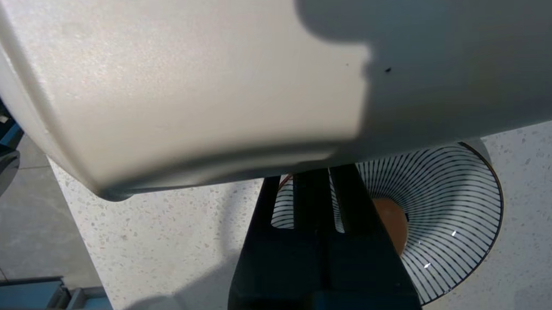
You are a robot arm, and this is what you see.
The spot at pixel x=141, y=226 has a depth from the camera of 0.28 m.
The distance between the lens and the spot at pixel x=90, y=279 is 1.61 m.
The distance between the lens and the spot at pixel x=448, y=175 is 0.26 m.
The spot at pixel x=533, y=238 sits 0.32 m from the camera.
The estimated distance from the spot at pixel x=90, y=279 to the spot at pixel x=49, y=234 is 0.28 m.
Straight-line distance, the spot at pixel x=533, y=238 to the spot at pixel x=448, y=175: 0.14 m.
From where the picture was taken, the spot at pixel x=49, y=234 is about 1.49 m away.
